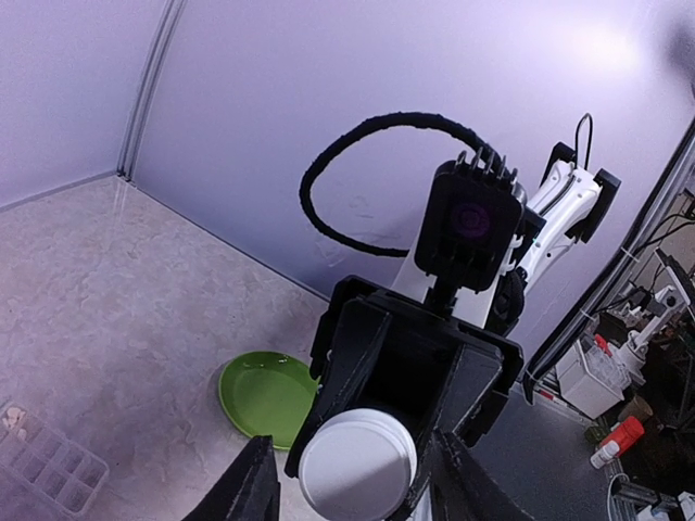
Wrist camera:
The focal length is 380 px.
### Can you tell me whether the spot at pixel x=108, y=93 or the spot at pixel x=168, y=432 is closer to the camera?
the spot at pixel x=168, y=432

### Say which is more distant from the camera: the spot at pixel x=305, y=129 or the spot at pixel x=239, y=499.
the spot at pixel x=305, y=129

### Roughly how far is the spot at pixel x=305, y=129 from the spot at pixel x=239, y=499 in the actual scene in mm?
about 679 millimetres

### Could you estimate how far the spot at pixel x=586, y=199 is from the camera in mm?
about 352 millimetres

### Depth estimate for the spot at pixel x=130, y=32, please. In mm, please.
about 570 millimetres

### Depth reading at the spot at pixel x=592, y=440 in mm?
about 647 millimetres

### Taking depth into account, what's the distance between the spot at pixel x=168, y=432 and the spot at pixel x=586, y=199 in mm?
about 509 millimetres

